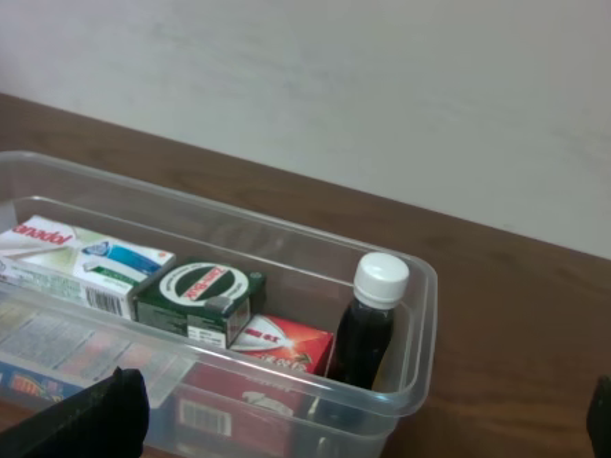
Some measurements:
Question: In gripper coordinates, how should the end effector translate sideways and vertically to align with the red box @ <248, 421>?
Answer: To center the red box @ <248, 421> on the tool axis, the gripper moves 0.060 m left and 0.102 m down.

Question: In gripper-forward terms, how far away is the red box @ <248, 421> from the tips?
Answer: 0.094 m more.

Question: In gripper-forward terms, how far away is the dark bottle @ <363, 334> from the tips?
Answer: 0.142 m more.

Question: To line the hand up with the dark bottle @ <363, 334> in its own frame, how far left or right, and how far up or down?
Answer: It's 0.003 m left and 0.083 m down.

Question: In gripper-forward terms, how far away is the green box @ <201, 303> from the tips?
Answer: 0.163 m more.

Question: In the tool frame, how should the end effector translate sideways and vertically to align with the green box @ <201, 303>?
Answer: The gripper should go 0.104 m left and 0.076 m down.

